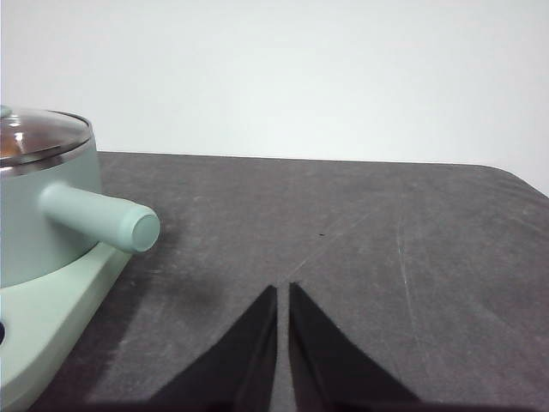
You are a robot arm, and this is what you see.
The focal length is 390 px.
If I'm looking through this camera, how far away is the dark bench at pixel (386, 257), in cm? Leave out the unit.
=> 43.6
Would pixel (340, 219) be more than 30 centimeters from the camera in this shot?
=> Yes
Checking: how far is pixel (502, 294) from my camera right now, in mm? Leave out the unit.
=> 383
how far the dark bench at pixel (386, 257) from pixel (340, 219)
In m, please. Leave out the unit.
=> 0.098
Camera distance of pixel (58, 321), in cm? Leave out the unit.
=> 24.7
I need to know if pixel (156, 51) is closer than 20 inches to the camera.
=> No
